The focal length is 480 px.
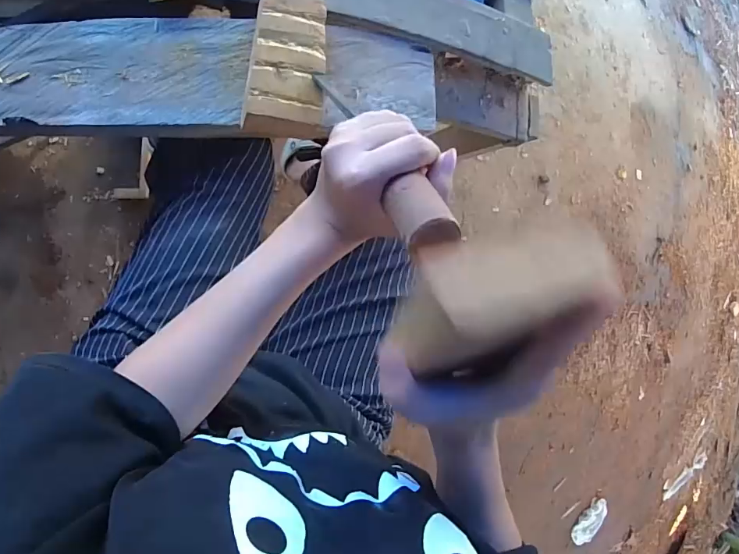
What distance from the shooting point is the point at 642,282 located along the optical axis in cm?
175.0

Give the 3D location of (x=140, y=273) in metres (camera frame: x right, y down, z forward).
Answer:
(-0.234, -0.005, 0.453)

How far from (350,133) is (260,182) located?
262 mm

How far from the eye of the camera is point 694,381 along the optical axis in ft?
6.809

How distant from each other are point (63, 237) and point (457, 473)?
1.012 meters

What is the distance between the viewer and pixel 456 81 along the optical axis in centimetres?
60.6

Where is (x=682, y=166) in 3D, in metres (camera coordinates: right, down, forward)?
(1.495, -0.515, 1.858)

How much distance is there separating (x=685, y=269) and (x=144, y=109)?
2.298 metres

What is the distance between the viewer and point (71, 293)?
3.143ft

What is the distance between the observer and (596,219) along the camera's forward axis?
1.579 m

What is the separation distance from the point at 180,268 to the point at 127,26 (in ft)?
0.866

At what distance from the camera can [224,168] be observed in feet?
1.590

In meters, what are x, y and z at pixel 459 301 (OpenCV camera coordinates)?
(0.031, 0.008, 0.160)

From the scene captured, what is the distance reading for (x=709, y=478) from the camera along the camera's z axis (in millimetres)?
2347

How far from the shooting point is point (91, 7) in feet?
1.422

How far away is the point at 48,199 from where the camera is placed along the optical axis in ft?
3.010
